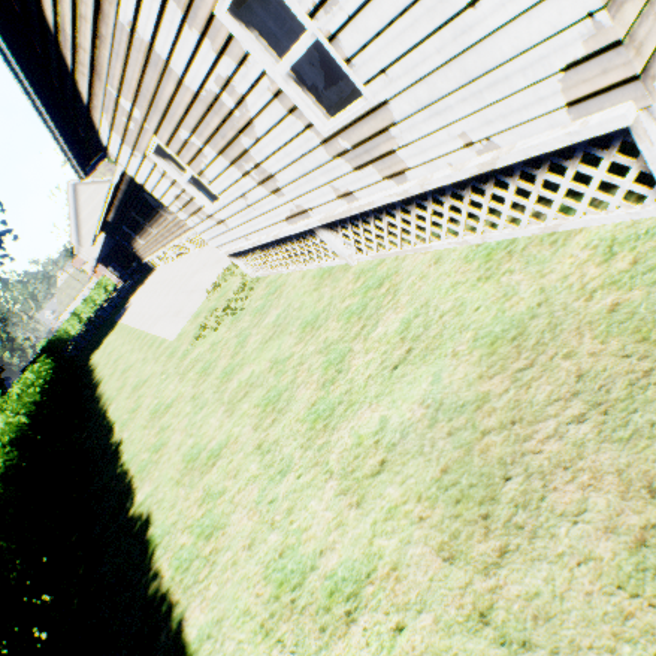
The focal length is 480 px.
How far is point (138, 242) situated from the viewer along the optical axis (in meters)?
32.2

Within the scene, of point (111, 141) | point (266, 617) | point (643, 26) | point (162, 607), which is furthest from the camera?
point (111, 141)

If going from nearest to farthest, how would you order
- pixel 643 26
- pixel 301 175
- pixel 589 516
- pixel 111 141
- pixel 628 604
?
pixel 628 604 < pixel 589 516 < pixel 643 26 < pixel 301 175 < pixel 111 141

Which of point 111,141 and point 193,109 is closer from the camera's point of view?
point 193,109

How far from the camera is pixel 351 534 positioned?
13.3 ft

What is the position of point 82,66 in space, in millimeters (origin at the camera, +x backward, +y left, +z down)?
(-7786, 3848, -4077)

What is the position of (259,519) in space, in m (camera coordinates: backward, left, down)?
(-5.25, 0.77, 2.16)

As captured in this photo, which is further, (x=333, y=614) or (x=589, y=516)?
(x=333, y=614)

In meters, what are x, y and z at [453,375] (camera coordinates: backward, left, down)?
(-4.45, -1.17, 0.46)

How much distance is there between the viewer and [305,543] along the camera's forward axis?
442cm

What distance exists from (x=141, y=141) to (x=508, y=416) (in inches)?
325

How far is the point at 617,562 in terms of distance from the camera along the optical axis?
2.50 metres

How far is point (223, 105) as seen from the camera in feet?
20.6

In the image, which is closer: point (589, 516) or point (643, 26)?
point (589, 516)

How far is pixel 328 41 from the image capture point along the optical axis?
4371mm

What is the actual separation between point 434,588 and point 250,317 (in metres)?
8.00

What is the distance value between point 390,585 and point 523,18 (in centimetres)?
400

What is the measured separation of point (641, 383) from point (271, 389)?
5138mm

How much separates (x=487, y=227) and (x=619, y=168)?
131 cm

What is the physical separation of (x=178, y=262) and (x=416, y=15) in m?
26.8

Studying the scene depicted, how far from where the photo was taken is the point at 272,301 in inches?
397

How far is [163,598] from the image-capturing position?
18.5 ft

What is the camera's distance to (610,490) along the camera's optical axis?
277 cm
